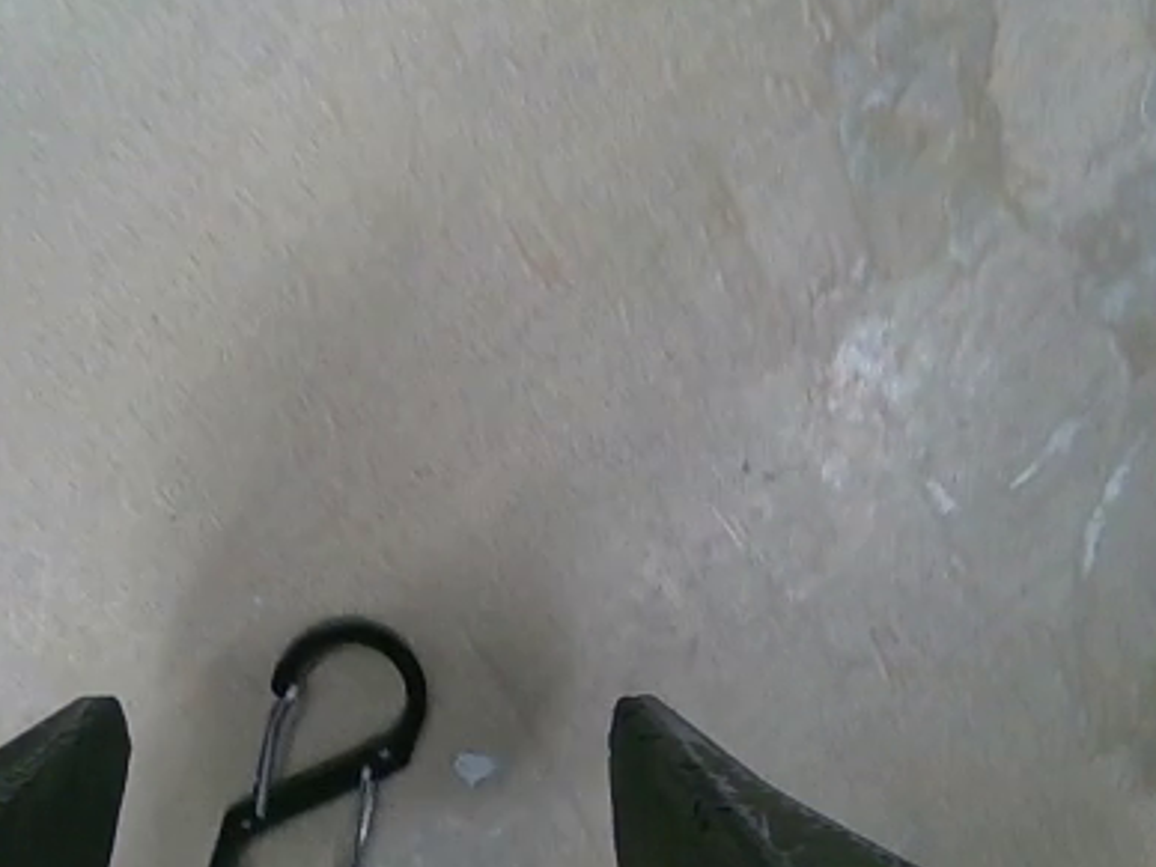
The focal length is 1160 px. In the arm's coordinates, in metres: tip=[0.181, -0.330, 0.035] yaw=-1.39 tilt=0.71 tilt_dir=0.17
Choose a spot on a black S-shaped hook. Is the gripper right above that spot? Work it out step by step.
Black S-shaped hook: pixel (385, 755)
Spot straight below the gripper: (370, 681)
Gap right in the image ~ 0.002 m
Gap up in the image ~ -0.012 m
Image right, in the arm's axes = (cos(yaw), sin(yaw)) = (cos(-1.39), sin(-1.39)) = (0.180, -0.984)
Image up, in the arm's axes = (-sin(yaw), cos(yaw)) = (0.984, 0.180)
Move = gap right * image right + gap up * image up = 0.002 * (0.180, -0.984) + (-0.012) * (0.984, 0.180) = (-0.011, -0.004) m
Goal = tip + move = (0.181, -0.330) + (-0.011, -0.004) = (0.170, -0.334) m
Length of the move = sqrt((-0.011)**2 + (-0.004)**2) = 0.012 m
Lined up (within 0.02 m)? 0.012 < 0.02, so yes
